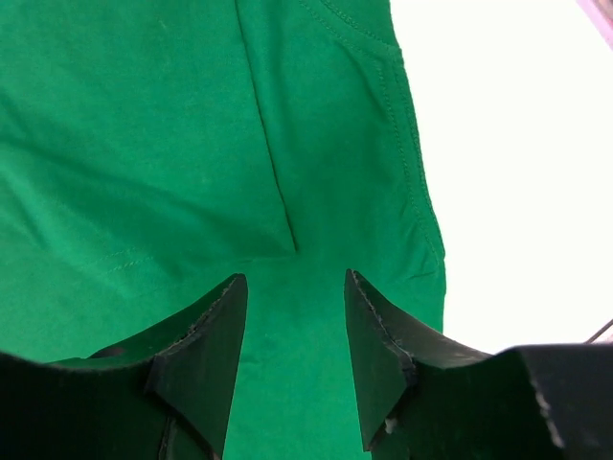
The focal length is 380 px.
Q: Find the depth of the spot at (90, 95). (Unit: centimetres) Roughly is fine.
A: Approx. 17 cm
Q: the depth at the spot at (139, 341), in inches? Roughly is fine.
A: Approx. 3 in
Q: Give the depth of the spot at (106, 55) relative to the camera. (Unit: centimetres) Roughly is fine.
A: Approx. 17 cm
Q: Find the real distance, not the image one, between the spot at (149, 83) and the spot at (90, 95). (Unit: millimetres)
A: Approx. 27 mm
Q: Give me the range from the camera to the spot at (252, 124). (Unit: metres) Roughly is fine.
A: Approx. 0.18 m
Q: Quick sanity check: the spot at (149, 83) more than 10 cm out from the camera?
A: Yes
